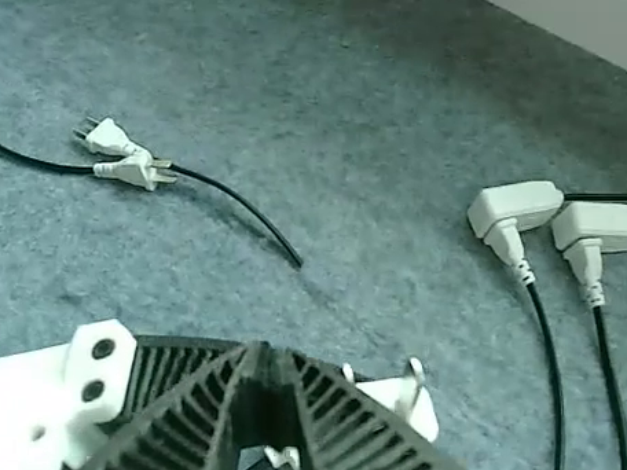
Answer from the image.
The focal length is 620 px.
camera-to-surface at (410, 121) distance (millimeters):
403
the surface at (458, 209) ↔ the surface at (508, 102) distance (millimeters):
94
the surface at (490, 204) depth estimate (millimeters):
346
